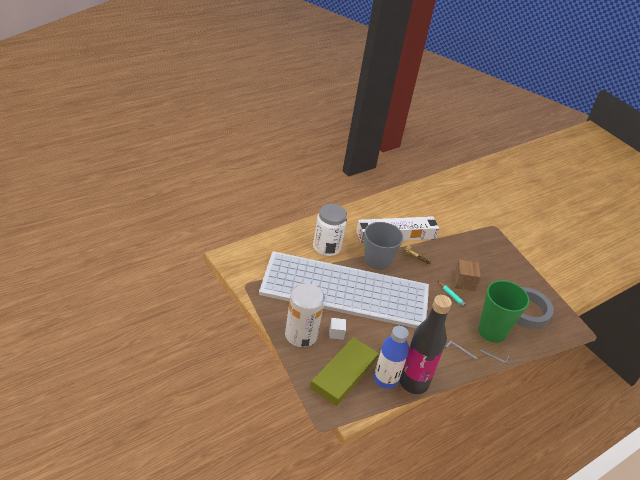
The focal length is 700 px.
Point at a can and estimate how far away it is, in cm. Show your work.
Pixel: (304, 315)
Edges: (288, 313), (320, 317)
Apparent span = sqrt((320 - 288)^2 + (317 - 313)^2) = 32 px
Actual span ≈ 6.1 cm
Distance from the camera = focal length * actual span / apparent span = 700 * 6.1 / 32 = 133.4 cm
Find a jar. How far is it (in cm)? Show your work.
Pixel: (330, 229)
Edges: (326, 255), (334, 204)
Apparent span = sqrt((334 - 326)^2 + (255 - 204)^2) = 52 px
Actual span ≈ 12.0 cm
Distance from the camera = focal length * actual span / apparent span = 700 * 12.0 / 52 = 161.5 cm
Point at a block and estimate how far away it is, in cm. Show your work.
Pixel: (467, 275)
Edges: (465, 289), (469, 261)
Apparent span = sqrt((469 - 465)^2 + (289 - 261)^2) = 28 px
Actual span ≈ 6.3 cm
Distance from the camera = focal length * actual span / apparent span = 700 * 6.3 / 28 = 157.5 cm
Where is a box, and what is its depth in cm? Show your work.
Pixel: (344, 371)
Edges: (332, 360), (357, 381)
Apparent span = sqrt((357 - 332)^2 + (381 - 360)^2) = 33 px
Actual span ≈ 6.4 cm
Distance from the camera = focal length * actual span / apparent span = 700 * 6.4 / 33 = 135.8 cm
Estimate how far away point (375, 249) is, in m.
1.535
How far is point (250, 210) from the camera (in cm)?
285.3
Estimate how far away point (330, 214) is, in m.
1.539
